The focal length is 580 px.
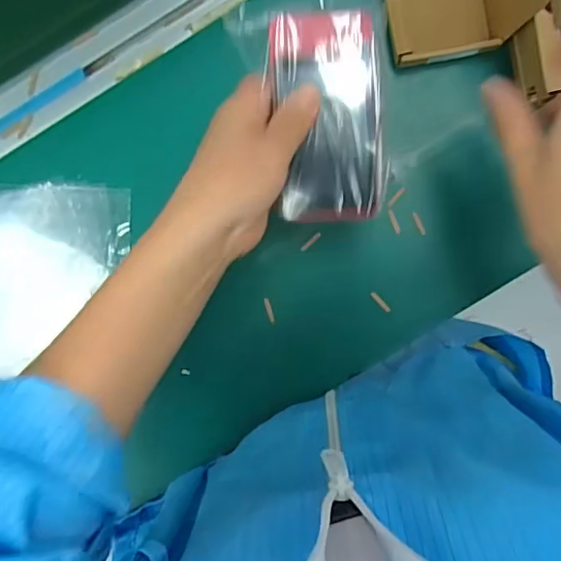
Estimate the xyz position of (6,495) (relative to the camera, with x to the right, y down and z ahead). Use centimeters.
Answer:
(-11.3, 8.9, 25.4)

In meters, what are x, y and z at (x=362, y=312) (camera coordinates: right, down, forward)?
(0.070, 0.027, 0.486)

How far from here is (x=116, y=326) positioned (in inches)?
11.50

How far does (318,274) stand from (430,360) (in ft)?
0.38

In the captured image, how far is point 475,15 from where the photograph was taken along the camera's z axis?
0.43m

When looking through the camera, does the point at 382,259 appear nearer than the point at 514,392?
No

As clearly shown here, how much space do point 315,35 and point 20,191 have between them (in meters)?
0.28

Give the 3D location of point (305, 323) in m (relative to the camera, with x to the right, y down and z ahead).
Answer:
(0.022, 0.035, 0.486)

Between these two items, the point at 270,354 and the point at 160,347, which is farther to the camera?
the point at 270,354

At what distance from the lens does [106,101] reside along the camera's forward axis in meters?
0.47

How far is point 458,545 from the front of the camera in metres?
0.21

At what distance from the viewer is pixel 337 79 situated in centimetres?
33.3

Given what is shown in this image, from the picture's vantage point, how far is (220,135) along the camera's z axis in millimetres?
310

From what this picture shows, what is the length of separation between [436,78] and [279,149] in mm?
205

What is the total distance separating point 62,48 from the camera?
478 mm

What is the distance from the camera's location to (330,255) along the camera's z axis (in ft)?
1.58

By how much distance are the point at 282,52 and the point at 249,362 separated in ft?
0.83

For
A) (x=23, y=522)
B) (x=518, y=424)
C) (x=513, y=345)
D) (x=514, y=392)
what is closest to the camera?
(x=23, y=522)

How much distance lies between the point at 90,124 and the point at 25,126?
5.3cm

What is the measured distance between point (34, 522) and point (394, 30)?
38.3cm

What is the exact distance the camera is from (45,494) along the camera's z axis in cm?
26.3

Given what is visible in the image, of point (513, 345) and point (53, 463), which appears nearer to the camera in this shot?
point (53, 463)

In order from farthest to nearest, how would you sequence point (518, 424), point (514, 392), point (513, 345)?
point (513, 345) > point (514, 392) > point (518, 424)
